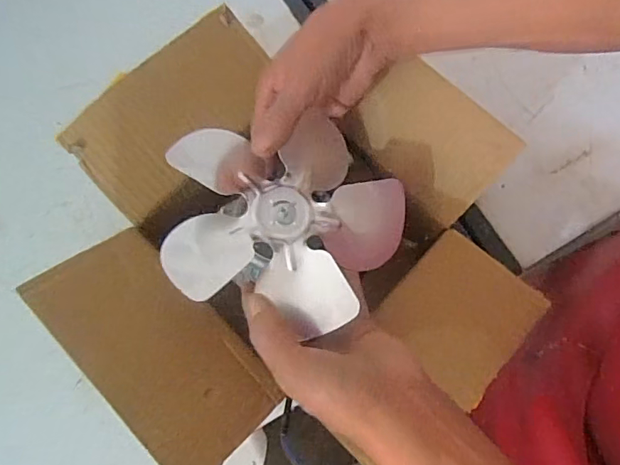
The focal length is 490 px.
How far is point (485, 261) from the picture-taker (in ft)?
1.384

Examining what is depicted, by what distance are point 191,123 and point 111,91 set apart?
7.2cm

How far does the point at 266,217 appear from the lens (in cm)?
38.1

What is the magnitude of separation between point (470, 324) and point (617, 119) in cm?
38.6

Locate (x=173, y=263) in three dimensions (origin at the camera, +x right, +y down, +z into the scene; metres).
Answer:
(-0.099, 0.022, 0.353)

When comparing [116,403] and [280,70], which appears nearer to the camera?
[116,403]

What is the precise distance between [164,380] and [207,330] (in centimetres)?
5.2

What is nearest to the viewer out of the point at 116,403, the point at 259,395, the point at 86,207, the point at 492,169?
the point at 116,403

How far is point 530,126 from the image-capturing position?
0.585m

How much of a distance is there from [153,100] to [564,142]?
460 mm

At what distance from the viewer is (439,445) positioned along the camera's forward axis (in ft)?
0.910

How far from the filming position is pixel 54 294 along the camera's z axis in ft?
1.211

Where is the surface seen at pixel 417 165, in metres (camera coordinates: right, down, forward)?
(0.097, -0.060, 0.440)

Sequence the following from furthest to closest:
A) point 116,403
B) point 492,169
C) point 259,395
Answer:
point 492,169 > point 259,395 > point 116,403

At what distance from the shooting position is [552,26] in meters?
0.342

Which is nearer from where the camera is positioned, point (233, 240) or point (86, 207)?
point (233, 240)

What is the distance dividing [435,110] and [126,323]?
306 mm

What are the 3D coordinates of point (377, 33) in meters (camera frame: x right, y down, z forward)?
(0.050, -0.147, 0.361)

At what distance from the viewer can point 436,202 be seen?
0.440 m

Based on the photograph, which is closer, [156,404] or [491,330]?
[156,404]

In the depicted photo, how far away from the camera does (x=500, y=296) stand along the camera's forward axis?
1.341 ft

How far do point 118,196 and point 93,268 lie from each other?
6.8cm

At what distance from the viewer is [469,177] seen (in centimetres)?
42.2
